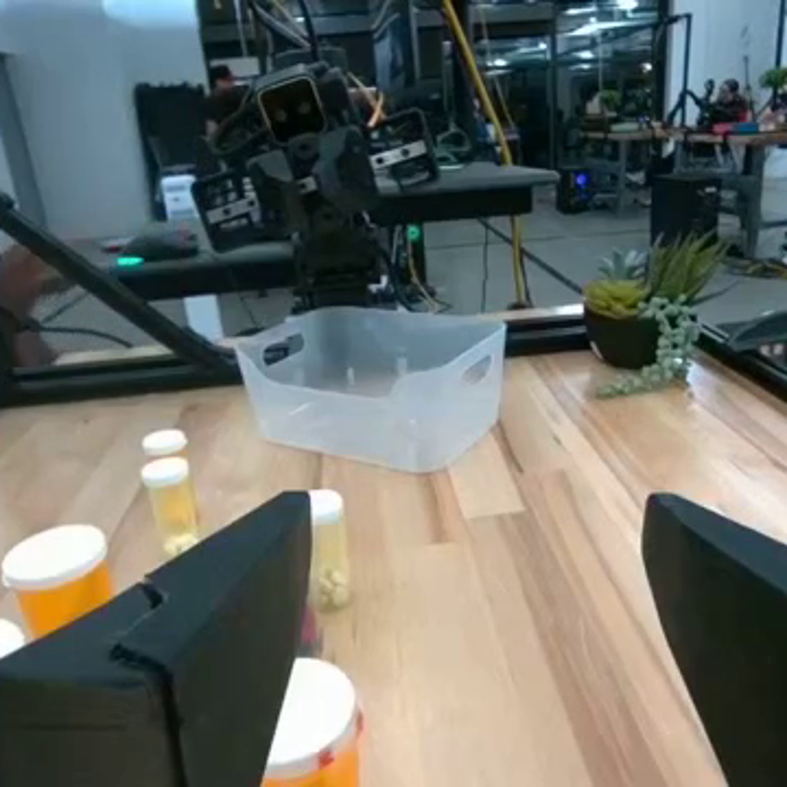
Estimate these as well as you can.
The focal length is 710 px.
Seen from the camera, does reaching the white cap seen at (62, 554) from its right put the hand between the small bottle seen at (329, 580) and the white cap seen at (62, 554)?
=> Yes
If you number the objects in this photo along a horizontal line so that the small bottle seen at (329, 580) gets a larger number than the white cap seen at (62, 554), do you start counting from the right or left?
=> Left
